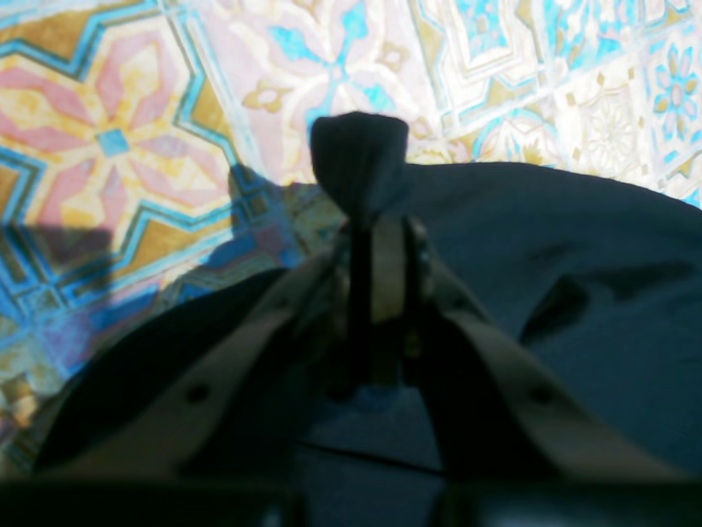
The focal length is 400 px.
(1) Can you tell if pixel (x=460, y=212) is closer to the camera than pixel (x=151, y=200)?
Solution: No
(2) Tell me the distance from the viewpoint to pixel (x=521, y=306). (in centimetres) Round it. Don't use digits.
Solution: Twenty-one centimetres
(3) Is it more than 30 centimetres from the camera to pixel (x=316, y=84)?
Solution: No
(4) What's the distance to pixel (x=150, y=417) from the camera position? (in centimetres) Round it. Don't use digits.
Solution: Six centimetres
(5) Find the depth of pixel (x=533, y=277). (in centimetres) Round it. Don't use digits.
Solution: Twenty-two centimetres
